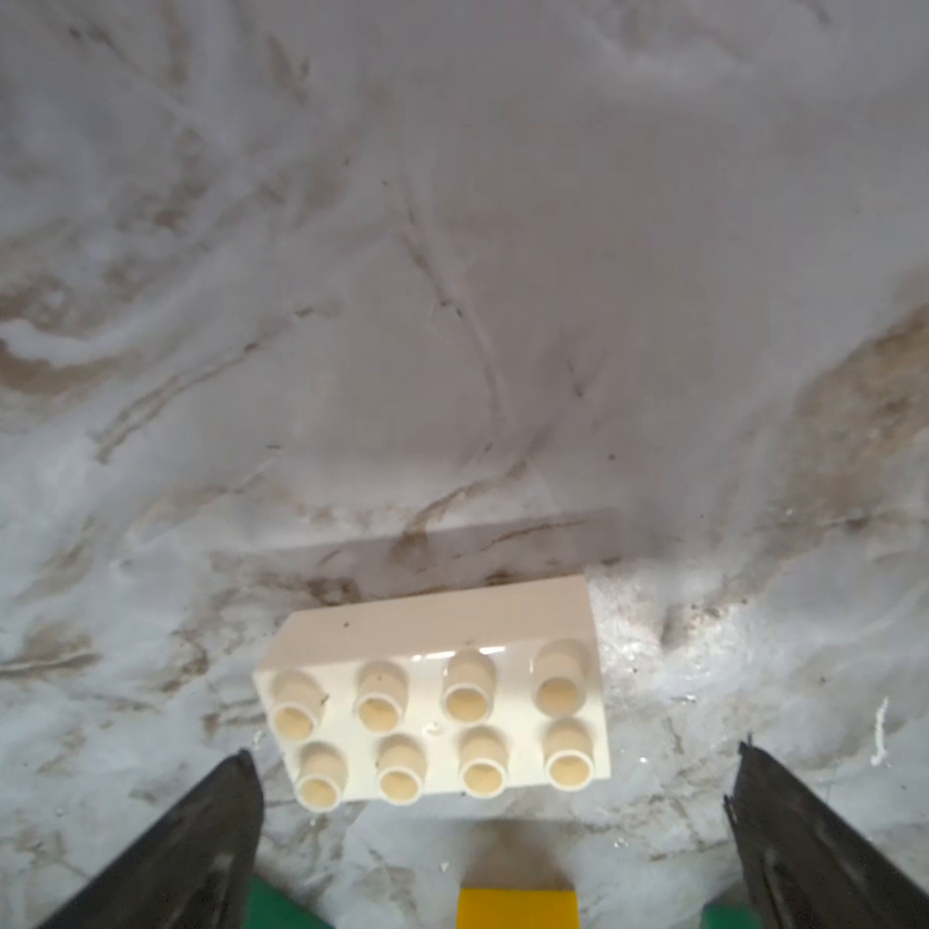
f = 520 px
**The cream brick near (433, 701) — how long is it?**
~6 centimeters

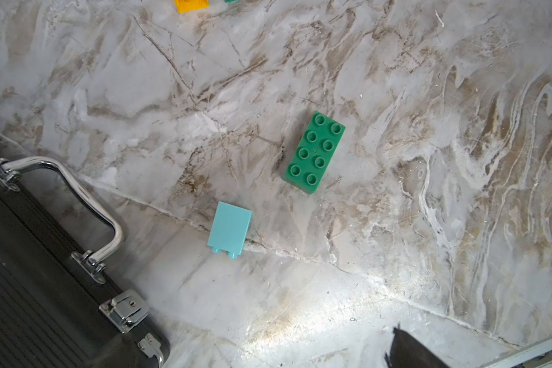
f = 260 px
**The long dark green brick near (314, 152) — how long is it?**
~7 centimeters

